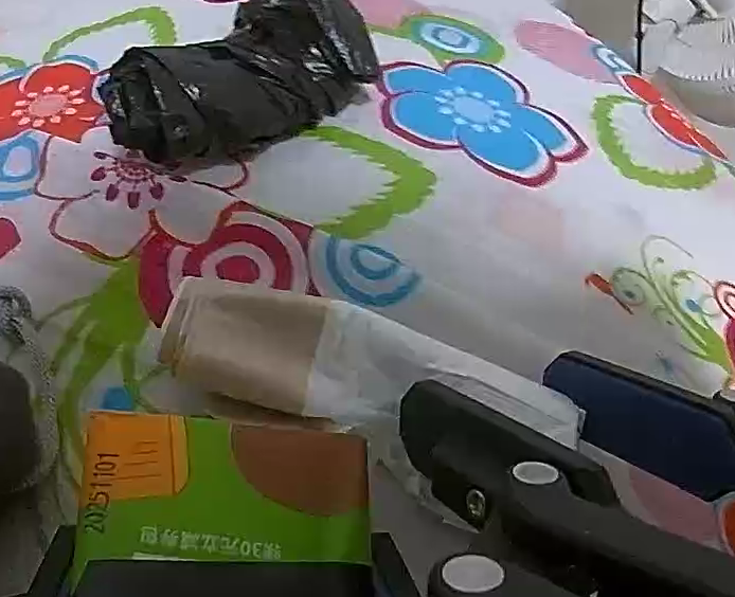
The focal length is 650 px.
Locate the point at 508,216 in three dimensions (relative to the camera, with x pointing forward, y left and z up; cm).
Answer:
(20.0, -4.5, 2.6)

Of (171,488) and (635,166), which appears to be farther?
(635,166)

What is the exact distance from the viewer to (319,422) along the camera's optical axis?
134 mm

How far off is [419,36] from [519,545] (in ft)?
0.82

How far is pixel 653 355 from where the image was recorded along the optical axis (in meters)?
0.17

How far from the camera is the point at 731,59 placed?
53.3cm

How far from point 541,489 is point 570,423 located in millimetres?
49

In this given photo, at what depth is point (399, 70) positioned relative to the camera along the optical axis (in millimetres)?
254

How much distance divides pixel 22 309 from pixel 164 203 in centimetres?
5.3

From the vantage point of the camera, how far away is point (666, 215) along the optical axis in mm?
218

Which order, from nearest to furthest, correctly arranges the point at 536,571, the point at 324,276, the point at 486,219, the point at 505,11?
the point at 536,571
the point at 324,276
the point at 486,219
the point at 505,11

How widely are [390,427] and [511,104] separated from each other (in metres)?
0.17

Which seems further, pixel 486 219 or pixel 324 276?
pixel 486 219

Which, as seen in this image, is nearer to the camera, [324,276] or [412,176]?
[324,276]

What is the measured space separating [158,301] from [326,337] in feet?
0.17

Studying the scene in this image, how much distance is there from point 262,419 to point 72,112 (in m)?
0.15

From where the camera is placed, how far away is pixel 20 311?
0.490 feet

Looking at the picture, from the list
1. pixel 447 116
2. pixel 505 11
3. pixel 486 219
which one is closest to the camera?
pixel 486 219

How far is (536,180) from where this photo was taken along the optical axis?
0.22 meters

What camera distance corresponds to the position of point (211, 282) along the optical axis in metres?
0.14

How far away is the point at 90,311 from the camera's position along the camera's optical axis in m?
0.15

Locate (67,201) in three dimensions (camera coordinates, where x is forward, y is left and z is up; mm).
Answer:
(179, 88, 31)

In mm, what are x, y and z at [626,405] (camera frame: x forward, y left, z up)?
(131, -56, -21)
